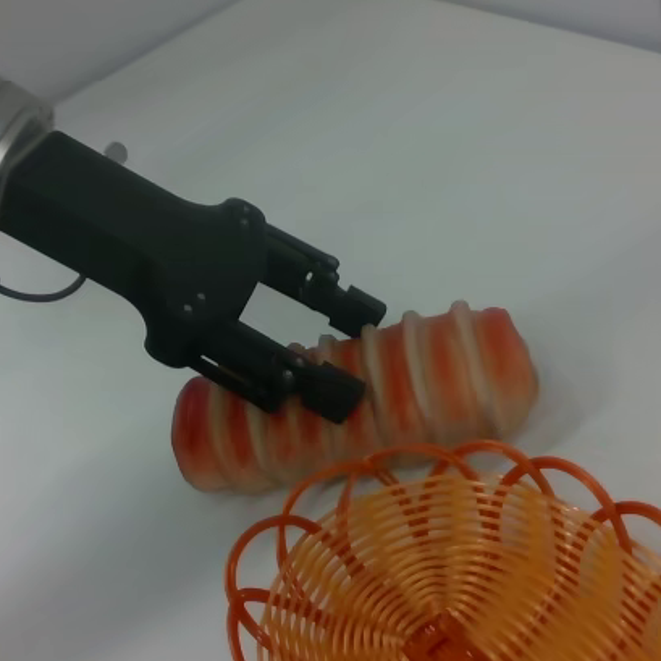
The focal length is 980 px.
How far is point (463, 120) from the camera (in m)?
0.569
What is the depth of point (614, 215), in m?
0.455
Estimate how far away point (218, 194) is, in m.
0.611
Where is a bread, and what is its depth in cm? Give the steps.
Pixel: (450, 367)
Edges: (171, 442), (532, 359)
Apparent span = sqrt((532 - 171)**2 + (442 - 359)**2) = 370 px
True span ~ 14.9 cm
Distance from the camera = focal length * true span / apparent span = 980 * 14.9 / 370 = 39.5 cm
